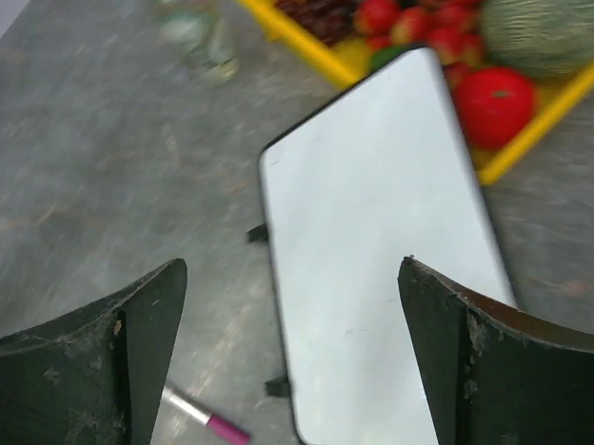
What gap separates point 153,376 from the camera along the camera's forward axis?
115 mm

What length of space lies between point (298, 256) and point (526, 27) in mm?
286

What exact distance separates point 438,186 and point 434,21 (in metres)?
0.219

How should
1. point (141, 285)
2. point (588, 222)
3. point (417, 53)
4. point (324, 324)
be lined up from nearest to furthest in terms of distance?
point (141, 285) < point (417, 53) < point (324, 324) < point (588, 222)

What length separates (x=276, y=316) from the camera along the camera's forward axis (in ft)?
1.266

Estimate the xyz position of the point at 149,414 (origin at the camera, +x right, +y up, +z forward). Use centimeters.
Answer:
(-4.5, -5.9, 11.3)

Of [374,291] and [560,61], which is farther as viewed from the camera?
[560,61]

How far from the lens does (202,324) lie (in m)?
0.397

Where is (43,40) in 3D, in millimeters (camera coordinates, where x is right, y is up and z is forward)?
(-382, 274, 553)

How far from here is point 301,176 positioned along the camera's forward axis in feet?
1.183

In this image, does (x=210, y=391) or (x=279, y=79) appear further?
(x=279, y=79)

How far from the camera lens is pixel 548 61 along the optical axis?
33.0cm

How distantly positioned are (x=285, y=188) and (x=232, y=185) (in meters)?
0.087

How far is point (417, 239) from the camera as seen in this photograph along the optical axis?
26.8cm

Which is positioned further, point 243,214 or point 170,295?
point 243,214

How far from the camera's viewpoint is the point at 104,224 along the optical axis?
45.0 centimetres

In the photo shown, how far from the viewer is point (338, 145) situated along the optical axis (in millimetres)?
331

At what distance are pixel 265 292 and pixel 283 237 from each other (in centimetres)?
6.8

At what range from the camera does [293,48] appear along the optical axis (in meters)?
0.465

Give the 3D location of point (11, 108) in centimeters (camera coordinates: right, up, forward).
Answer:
(-40.9, 16.3, 52.8)

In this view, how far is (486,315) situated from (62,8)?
0.716 metres

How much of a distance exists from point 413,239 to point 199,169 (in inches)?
10.99

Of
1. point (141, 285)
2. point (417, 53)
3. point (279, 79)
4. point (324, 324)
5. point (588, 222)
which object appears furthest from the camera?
point (279, 79)
